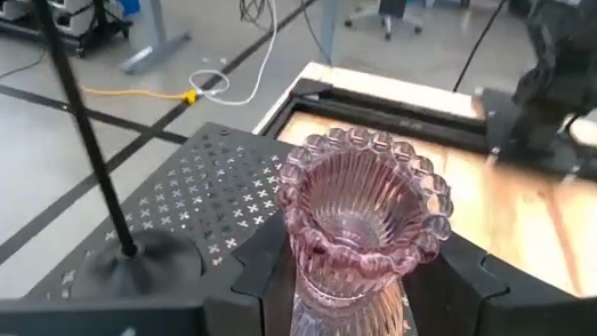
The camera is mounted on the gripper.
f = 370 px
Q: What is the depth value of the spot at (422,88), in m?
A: 0.7 metres
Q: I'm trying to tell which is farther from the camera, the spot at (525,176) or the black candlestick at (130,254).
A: The spot at (525,176)
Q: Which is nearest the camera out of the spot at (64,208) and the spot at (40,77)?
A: The spot at (64,208)
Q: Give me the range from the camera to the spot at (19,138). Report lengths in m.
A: 1.9 metres
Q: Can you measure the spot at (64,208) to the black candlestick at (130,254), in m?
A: 1.6 metres
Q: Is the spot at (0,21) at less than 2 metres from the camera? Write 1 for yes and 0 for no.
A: 0
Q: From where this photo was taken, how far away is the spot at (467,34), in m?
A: 3.4 metres
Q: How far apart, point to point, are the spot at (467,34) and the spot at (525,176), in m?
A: 3.4 metres
